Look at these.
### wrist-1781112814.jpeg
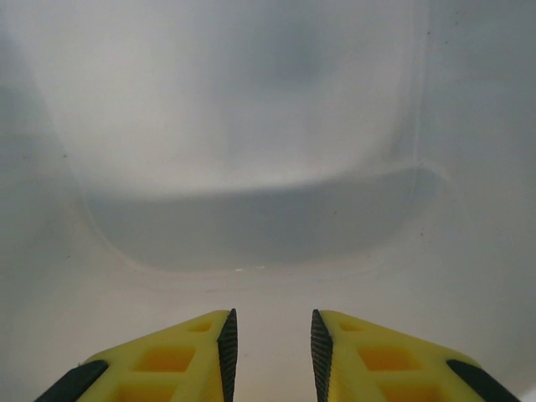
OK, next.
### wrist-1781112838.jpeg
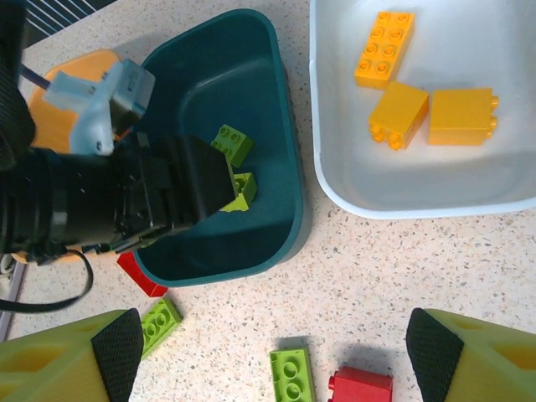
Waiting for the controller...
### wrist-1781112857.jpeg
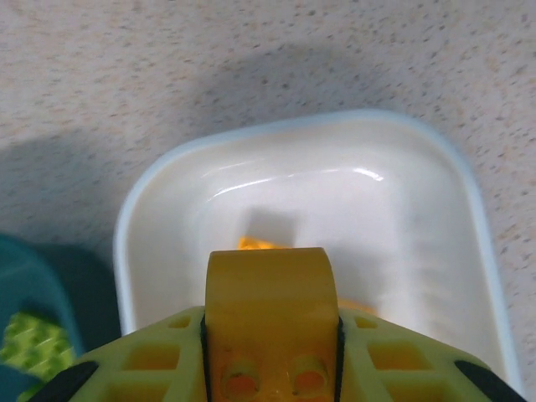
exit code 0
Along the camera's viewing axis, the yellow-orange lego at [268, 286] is 8 cm out.
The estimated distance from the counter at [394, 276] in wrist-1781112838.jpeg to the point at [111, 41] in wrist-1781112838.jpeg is 50 cm.
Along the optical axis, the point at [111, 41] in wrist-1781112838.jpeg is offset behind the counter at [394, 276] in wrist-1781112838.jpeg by 22 cm.
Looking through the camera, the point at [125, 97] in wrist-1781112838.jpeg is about 21 cm away.
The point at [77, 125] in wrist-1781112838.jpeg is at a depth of 21 cm.
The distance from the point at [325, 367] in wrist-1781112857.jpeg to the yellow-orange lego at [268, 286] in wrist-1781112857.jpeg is 2 cm.
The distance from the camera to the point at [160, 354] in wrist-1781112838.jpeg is 34 cm.
